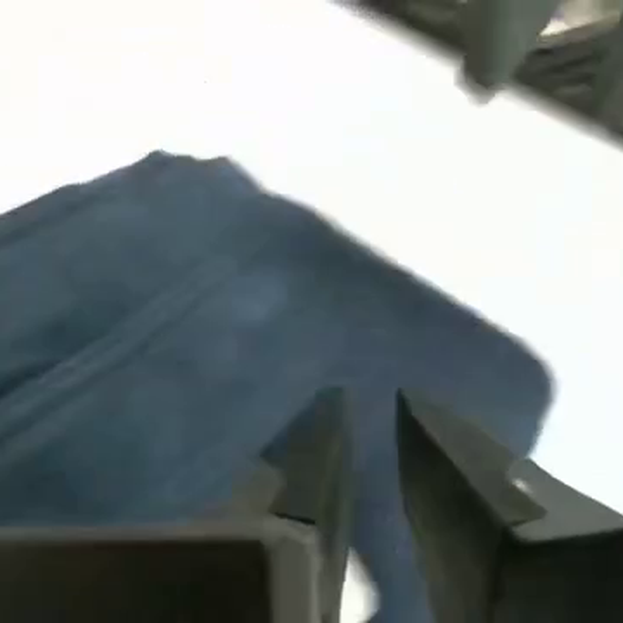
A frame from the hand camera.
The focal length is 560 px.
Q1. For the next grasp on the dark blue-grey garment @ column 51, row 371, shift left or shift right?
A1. left

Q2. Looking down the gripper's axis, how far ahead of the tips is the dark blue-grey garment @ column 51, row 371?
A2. approximately 5.1 centimetres

